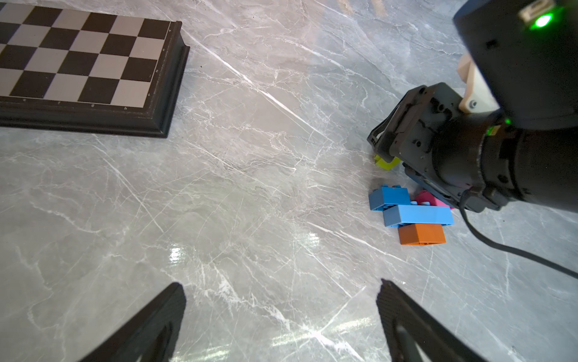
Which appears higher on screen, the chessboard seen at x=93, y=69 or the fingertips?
The chessboard seen at x=93, y=69
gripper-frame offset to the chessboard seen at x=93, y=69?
Left: 229mm; up: 87mm; forward: 212mm
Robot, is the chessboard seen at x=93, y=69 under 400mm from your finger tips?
Yes
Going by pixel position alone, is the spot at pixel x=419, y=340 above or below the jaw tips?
Below
